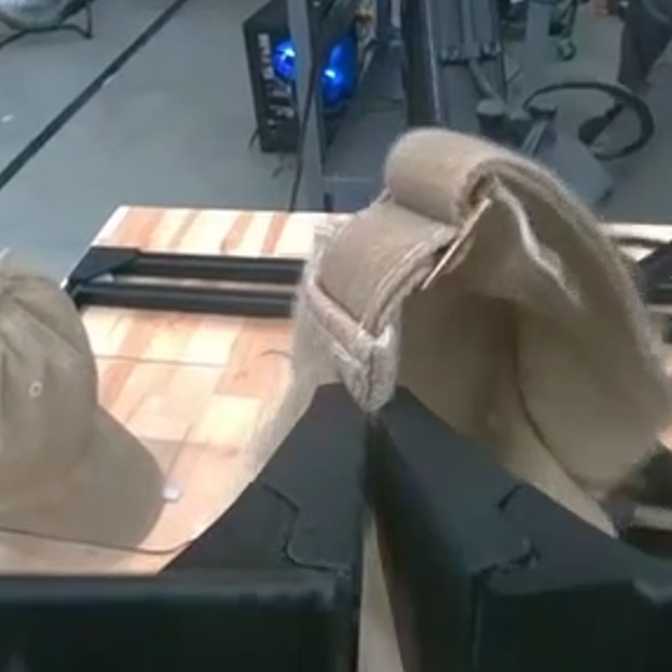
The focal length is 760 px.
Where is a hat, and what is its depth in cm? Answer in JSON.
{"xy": [5, 448], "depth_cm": 47.1}
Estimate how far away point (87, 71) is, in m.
3.704
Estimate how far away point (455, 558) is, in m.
0.065
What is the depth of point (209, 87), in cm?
336.4
